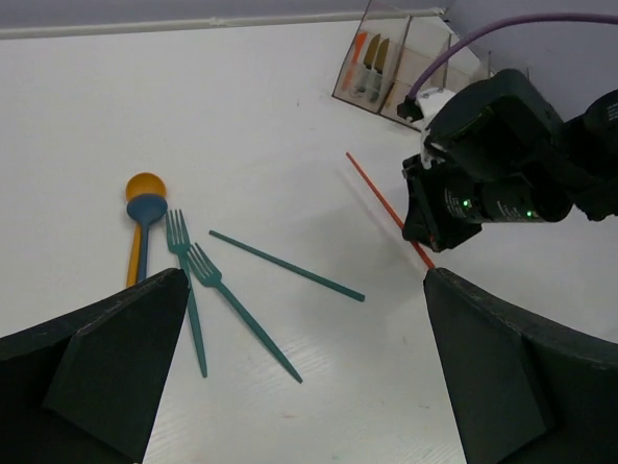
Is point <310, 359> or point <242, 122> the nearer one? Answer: Point <310, 359>
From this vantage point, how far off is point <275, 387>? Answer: Approximately 38.5 centimetres
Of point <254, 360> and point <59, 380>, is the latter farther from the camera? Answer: No
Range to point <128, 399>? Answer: Approximately 10.8 centimetres
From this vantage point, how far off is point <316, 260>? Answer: Approximately 47.1 centimetres
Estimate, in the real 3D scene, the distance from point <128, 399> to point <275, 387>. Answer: Approximately 29.5 centimetres
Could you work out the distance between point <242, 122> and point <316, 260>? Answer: Approximately 22.6 centimetres
